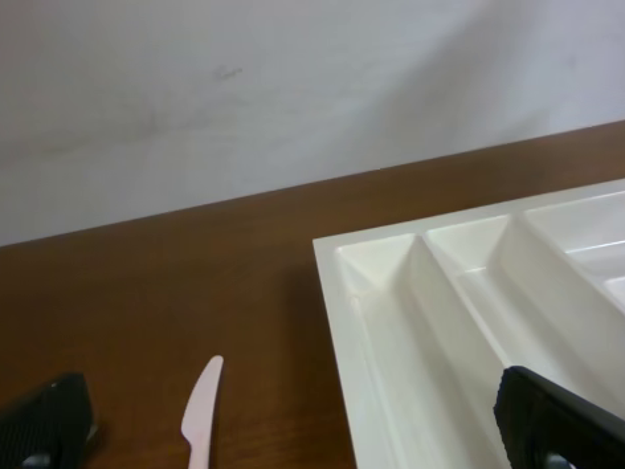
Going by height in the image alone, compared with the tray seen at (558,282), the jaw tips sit lower.
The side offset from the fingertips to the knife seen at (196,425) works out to 2.7 in to the left.
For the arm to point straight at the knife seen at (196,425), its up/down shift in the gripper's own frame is 6.9 in down.
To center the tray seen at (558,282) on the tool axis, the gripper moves 7.5 in to the right and 3.7 in down.
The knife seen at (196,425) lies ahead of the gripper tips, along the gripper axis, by 5.5 in.
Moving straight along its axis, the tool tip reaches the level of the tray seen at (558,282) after 7.7 in.
